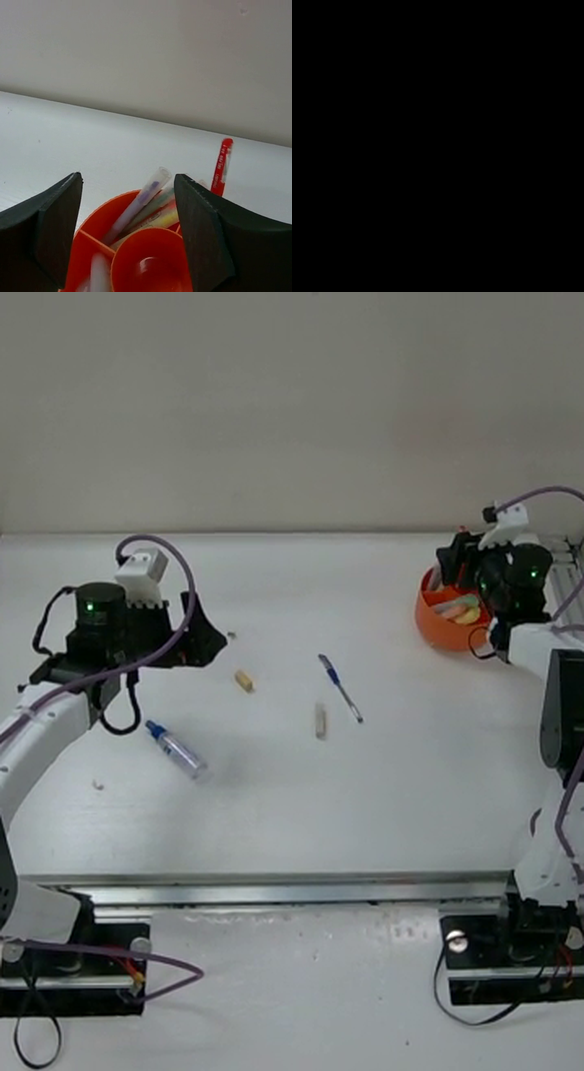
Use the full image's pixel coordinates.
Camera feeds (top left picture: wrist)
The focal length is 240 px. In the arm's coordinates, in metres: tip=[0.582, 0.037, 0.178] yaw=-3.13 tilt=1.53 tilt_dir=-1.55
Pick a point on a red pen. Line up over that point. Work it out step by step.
Red pen: at (221, 166)
Going straight down, the gripper lands at: (131, 233)
Error right in the image ≈ 0.126 m
Error up in the image ≈ 0.113 m
Image right, in the arm's axes = (cos(yaw), sin(yaw)) = (cos(-3.13), sin(-3.13)) = (-1.000, -0.012)
Image up, in the arm's axes = (-sin(yaw), cos(yaw)) = (0.012, -1.000)
Move = error right * image right + error up * image up = 0.126 * (-1.000, -0.012) + 0.113 * (0.012, -1.000) = (-0.125, -0.115) m
Target = tip + move = (0.582, 0.037) + (-0.125, -0.115) = (0.457, -0.078) m
Distance to move = sqrt((-0.125)^2 + (-0.115)^2) = 0.170 m
Lined up before moving (within 0.02 m)? 0.170 >= 0.02, so no
